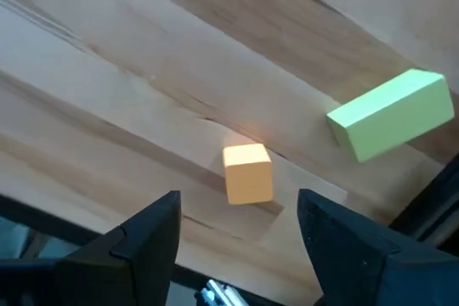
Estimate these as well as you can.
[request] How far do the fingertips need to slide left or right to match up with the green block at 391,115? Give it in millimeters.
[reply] right: 93 millimeters
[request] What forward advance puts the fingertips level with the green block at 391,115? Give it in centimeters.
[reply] approximately 6.5 centimeters
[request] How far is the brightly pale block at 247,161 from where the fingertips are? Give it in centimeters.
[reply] approximately 6.7 centimeters
